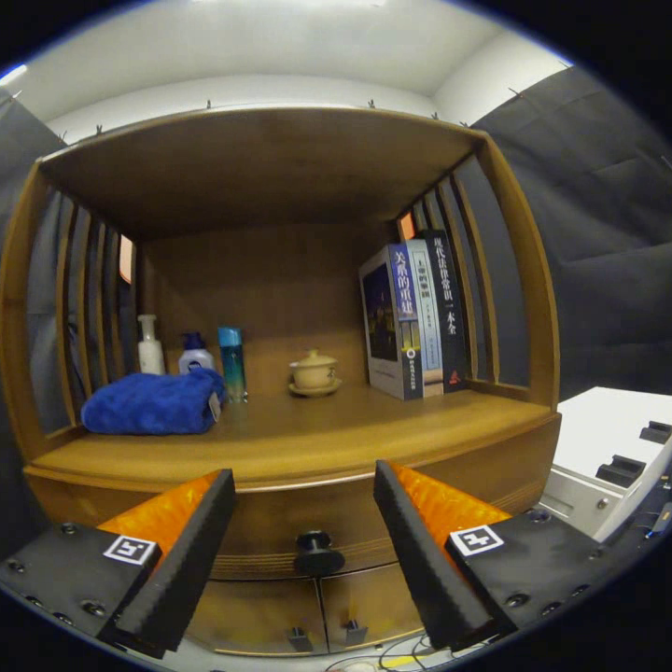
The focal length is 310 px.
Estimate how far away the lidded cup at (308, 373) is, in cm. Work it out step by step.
True size ≈ 7.9 cm
Endpoints: (289, 373), (336, 373)
Apparent size = 336 - 289 = 47 px
Depth = focal length * true size / apparent size = 310 * 7.9 / 47 = 52.1 cm
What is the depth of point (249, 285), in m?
0.574
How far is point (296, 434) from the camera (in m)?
0.318
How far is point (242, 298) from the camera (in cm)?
57.3
